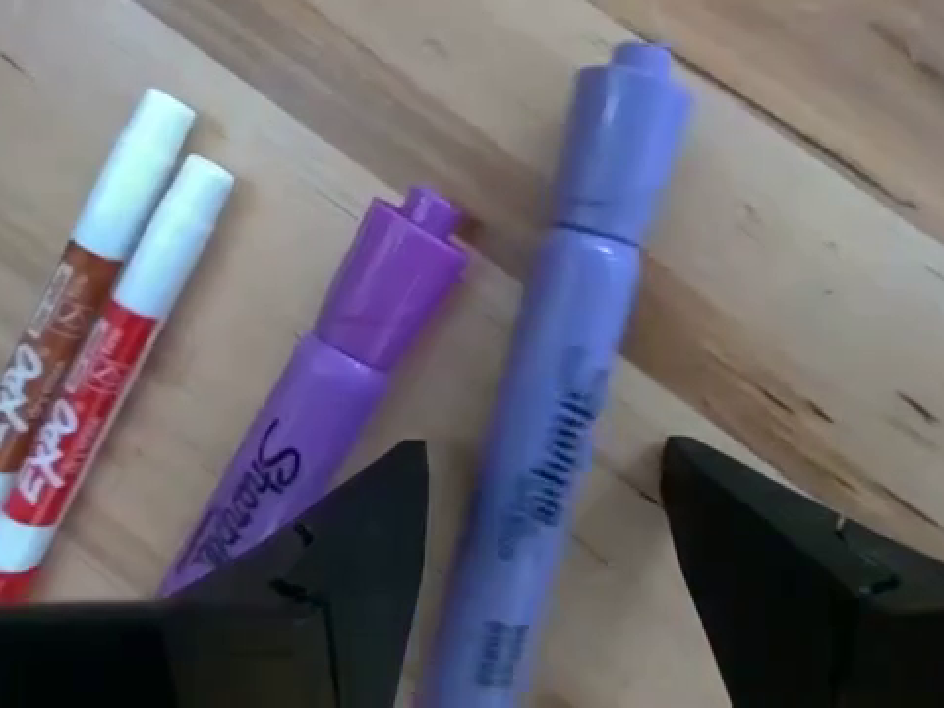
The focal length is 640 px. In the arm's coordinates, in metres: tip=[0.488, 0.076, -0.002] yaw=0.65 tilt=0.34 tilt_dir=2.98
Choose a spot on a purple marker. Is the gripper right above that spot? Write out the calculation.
Purple marker: pixel (543, 443)
Spot straight below the gripper: (552, 462)
Gap right in the image ~ 0.000 m
Gap up in the image ~ 0.007 m
Image right, in the arm's axes = (cos(yaw), sin(yaw)) = (cos(0.65), sin(0.65)) = (0.796, 0.605)
Image up, in the arm's axes = (-sin(yaw), cos(yaw)) = (-0.605, 0.796)
Move = gap right * image right + gap up * image up = 0.000 * (0.796, 0.605) + 0.007 * (-0.605, 0.796) = (-0.004, 0.006) m
Target = tip + move = (0.488, 0.076) + (-0.004, 0.006) = (0.484, 0.082) m
Length of the move = sqrt((-0.004)**2 + 0.006**2) = 0.007 m
Lined up (within 0.02 m)? 0.007 < 0.02, so yes
